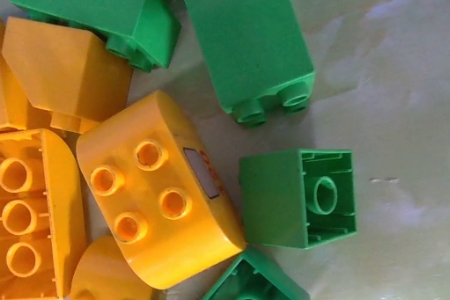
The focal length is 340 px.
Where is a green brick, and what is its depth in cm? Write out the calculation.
Pixel: (257, 59)
Opposite edges: (206, 64), (301, 31)
Span in pixels = √((301 - 206)² + (64 - 31)²) = 101 px
Real span ≈ 3.1 cm
Distance from the camera = focal length · real span / span in pixels = 340 · 3.1 / 101 = 10.4 cm
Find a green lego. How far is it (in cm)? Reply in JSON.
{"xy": [297, 191], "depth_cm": 10.7}
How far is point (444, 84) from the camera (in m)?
0.13
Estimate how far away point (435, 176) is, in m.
0.13
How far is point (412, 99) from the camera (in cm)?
13.2
